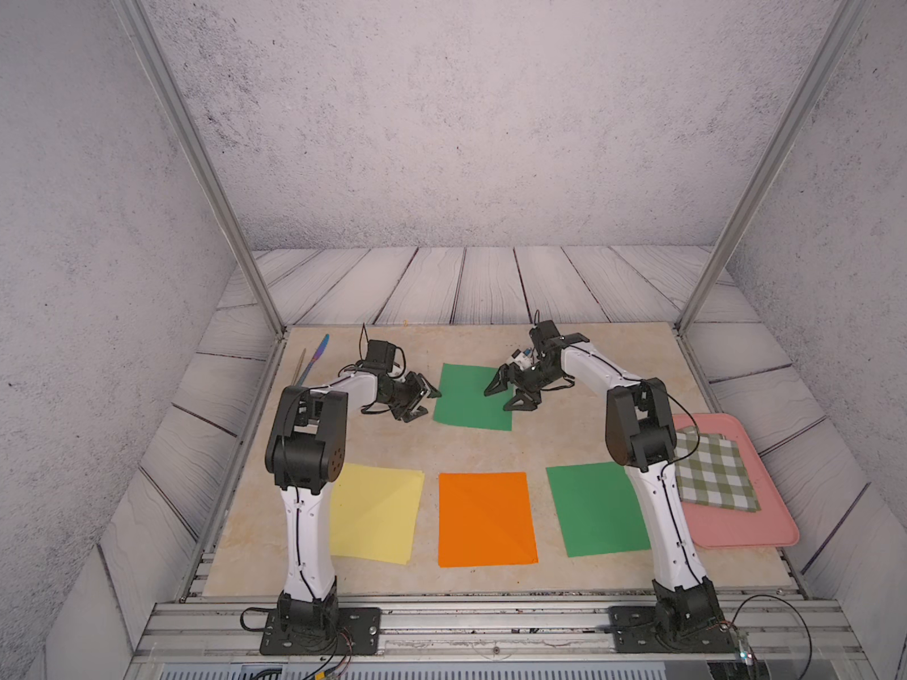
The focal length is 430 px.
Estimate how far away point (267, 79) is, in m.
0.80
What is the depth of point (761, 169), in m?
0.91
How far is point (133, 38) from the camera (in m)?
0.73
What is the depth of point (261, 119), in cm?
85.2
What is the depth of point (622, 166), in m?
0.93
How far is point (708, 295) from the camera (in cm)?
115.6
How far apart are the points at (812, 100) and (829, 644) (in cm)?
97.3
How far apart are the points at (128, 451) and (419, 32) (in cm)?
86.4
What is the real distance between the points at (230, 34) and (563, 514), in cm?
109.4
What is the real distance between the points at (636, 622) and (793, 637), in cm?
27.3
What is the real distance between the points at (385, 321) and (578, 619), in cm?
87.5
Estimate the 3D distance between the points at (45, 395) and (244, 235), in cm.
59.4
